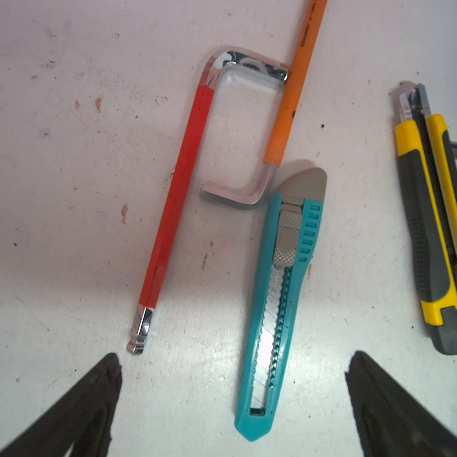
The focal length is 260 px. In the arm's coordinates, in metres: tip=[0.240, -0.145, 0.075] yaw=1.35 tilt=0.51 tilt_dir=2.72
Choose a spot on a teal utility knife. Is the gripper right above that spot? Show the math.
Teal utility knife: pixel (279, 301)
Where the gripper would land: (217, 314)
Offset right in the picture ≈ 0.038 m
Offset up in the picture ≈ 0.010 m
Picture right, in the arm's axes = (cos(yaw), sin(yaw)) = (cos(1.35), sin(1.35)) = (0.219, 0.976)
Picture up, in the arm's axes = (-sin(yaw), cos(yaw)) = (-0.976, 0.219)
Move = offset right · picture right + offset up · picture up = 0.038 · (0.219, 0.976) + 0.010 · (-0.976, 0.219) = (-0.001, 0.039) m
New position = tip + move = (0.240, -0.145) + (-0.001, 0.039) = (0.239, -0.106) m
Distance to move = √((-0.001)² + 0.039²) = 0.039 m
Lined up (within 0.02 m)? 0.039 ≥ 0.02, so no
